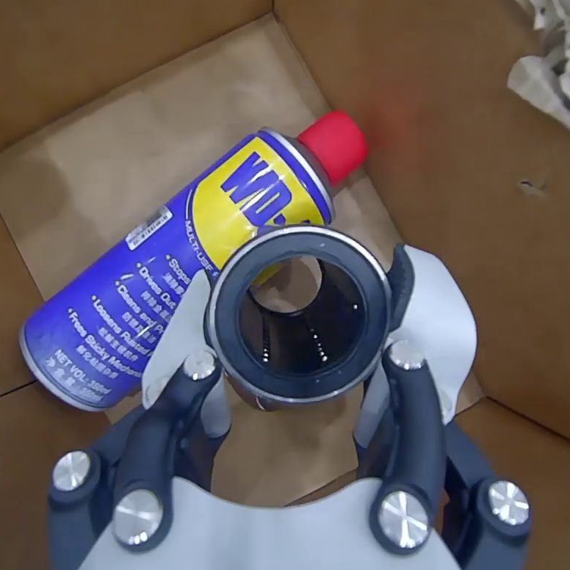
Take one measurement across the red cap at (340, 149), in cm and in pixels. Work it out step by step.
Actual size ~ 3.3 cm
Edges: (318, 120), (356, 170)
Size in the image = sqrt((356 - 318)**2 + (170 - 120)**2) = 63 px
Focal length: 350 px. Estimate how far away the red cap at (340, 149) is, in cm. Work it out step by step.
Distance = focal length * actual size / size in the image = 350 * 3.3 / 63 = 18.3 cm
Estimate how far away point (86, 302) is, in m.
0.158
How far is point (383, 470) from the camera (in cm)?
7.1
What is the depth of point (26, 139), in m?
0.218
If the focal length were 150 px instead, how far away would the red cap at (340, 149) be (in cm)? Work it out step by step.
Distance = focal length * actual size / size in the image = 150 * 3.3 / 63 = 7.9 cm
